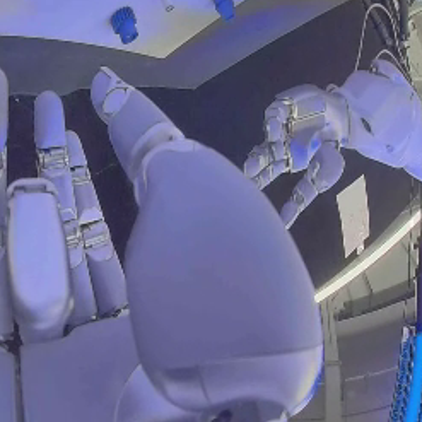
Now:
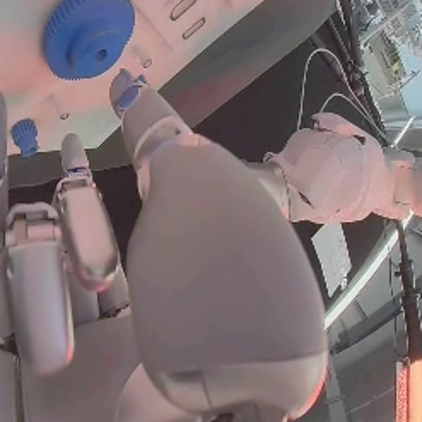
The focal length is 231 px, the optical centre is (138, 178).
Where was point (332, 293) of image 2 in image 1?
[348, 254]
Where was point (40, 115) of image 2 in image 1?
[141, 5]
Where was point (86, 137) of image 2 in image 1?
[161, 42]
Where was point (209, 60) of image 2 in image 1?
out of view
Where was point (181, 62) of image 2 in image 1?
out of view
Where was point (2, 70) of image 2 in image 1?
out of view
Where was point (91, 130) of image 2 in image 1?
[168, 36]
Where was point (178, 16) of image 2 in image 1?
out of view
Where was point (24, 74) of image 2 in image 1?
out of view
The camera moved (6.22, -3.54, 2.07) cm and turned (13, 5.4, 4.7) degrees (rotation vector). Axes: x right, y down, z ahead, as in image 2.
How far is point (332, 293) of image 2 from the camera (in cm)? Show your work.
In image 1: (348, 254)
Lens distortion: too large to triangulate
Depth ≈ 91.6 cm
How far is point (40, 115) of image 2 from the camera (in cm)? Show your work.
In image 1: (141, 5)
Lens distortion: too large to triangulate
Depth ≈ 19.3 cm
